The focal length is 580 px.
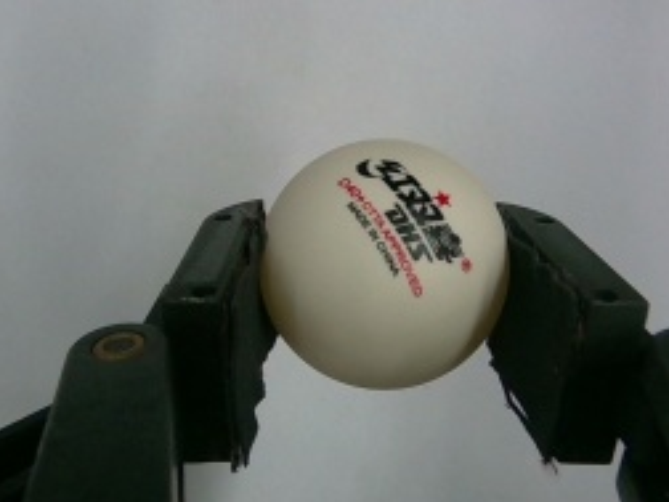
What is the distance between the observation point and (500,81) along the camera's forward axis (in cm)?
23.9

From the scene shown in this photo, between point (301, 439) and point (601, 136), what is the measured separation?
0.175 meters

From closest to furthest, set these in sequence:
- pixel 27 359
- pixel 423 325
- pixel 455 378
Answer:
pixel 423 325 → pixel 27 359 → pixel 455 378

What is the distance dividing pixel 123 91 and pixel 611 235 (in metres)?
0.205

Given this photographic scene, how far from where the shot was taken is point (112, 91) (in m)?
0.216

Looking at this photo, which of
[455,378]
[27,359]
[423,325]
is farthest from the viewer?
[455,378]

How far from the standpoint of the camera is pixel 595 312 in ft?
0.215

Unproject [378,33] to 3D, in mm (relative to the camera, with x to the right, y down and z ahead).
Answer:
(18, -89, 233)

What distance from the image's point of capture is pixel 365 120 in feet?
0.753

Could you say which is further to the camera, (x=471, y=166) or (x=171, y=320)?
(x=471, y=166)

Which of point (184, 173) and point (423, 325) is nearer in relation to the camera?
point (423, 325)

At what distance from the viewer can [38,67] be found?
8.39 inches

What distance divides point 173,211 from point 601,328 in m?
0.178

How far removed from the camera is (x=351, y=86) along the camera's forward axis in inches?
9.04

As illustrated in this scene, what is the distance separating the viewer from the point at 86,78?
215mm

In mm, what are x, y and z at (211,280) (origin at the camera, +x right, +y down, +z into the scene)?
(-16, 4, 76)

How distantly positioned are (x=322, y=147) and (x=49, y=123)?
0.104 meters

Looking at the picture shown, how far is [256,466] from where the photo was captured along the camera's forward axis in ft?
0.703

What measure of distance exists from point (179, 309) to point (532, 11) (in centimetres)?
22.7

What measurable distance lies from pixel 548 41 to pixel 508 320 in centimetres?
19.8

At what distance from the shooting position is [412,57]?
0.234 m

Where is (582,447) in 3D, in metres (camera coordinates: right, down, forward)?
(0.030, 0.024, 0.070)

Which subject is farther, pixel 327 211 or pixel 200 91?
pixel 200 91
